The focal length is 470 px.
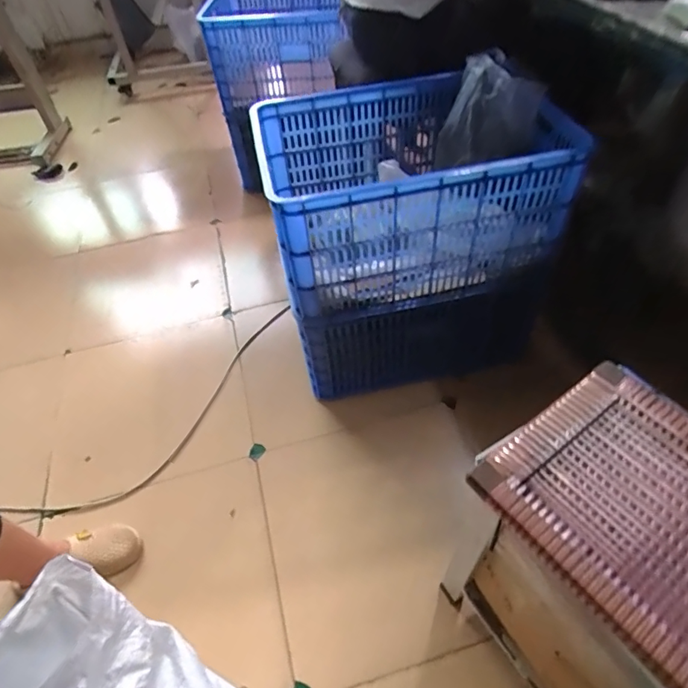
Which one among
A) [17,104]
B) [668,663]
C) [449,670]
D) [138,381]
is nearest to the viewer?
[668,663]

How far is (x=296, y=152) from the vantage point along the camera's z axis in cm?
108.8

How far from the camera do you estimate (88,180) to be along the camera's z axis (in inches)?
92.75

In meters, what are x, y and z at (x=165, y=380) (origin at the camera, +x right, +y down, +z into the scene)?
(-0.505, 0.103, 1.321)

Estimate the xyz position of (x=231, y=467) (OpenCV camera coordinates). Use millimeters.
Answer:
(-271, 296, 1120)

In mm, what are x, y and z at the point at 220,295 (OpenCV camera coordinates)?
(-399, -157, 1508)

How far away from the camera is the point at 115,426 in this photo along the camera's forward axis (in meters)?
1.239

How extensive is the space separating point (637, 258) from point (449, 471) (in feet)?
2.309

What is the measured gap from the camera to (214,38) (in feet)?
4.583

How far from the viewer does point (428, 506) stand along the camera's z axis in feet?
3.355

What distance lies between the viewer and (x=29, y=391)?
1301 millimetres

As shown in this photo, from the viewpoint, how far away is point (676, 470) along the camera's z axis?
449 mm

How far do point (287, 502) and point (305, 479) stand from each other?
0.064m

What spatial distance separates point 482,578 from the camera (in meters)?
0.721

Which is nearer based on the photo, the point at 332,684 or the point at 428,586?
the point at 332,684

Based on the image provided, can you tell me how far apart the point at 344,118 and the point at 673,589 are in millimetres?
1008

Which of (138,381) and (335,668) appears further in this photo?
(138,381)

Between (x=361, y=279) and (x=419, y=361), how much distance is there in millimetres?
337

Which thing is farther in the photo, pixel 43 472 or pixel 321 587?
pixel 43 472

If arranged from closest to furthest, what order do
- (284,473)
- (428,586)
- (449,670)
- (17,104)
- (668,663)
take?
(668,663)
(449,670)
(428,586)
(284,473)
(17,104)

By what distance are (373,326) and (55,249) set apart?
189.4 centimetres

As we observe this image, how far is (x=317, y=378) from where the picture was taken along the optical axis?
117.1 centimetres

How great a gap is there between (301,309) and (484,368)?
19.81 inches
